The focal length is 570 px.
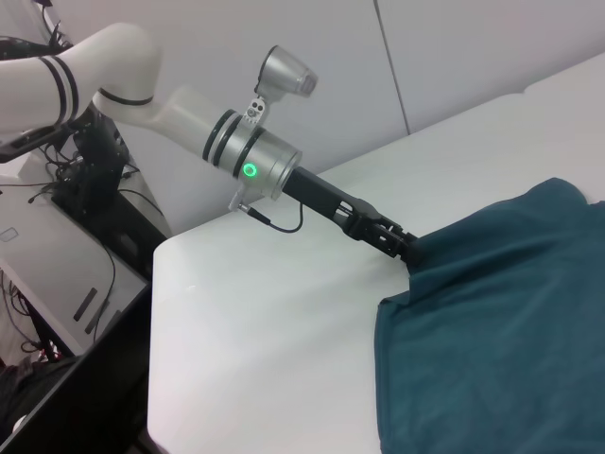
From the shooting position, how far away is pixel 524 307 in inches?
18.41

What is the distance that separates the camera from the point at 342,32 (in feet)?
2.352

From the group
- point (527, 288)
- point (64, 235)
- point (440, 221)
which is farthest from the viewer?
point (64, 235)

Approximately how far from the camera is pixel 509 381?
41.4 cm

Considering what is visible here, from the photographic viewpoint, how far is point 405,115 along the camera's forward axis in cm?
79.0

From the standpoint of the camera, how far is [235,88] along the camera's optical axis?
732 millimetres

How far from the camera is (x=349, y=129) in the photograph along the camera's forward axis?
2.582 feet

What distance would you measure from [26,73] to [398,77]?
0.479 m

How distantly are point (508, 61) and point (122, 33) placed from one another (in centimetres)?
51.8

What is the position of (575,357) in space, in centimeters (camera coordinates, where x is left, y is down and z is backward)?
(-18.9, 9.2, -40.9)

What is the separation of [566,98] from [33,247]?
1.503 m

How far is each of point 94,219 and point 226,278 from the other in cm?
121.1

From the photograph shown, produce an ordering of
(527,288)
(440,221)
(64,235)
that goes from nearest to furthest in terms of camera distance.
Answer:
(527,288) < (440,221) < (64,235)

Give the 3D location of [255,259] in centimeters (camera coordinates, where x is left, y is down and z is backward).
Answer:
(6.5, 3.8, -70.1)

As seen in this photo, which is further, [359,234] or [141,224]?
[141,224]

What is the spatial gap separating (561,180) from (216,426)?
40.7cm

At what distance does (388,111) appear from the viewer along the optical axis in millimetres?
782

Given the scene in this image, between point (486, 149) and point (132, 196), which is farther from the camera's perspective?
point (132, 196)

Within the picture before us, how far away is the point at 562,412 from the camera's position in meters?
0.376

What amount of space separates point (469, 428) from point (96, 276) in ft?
5.441

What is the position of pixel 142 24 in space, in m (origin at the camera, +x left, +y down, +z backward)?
(0.195, -0.239, -0.675)

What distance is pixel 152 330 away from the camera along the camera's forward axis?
64.6cm

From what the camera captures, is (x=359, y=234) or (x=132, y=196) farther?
(x=132, y=196)
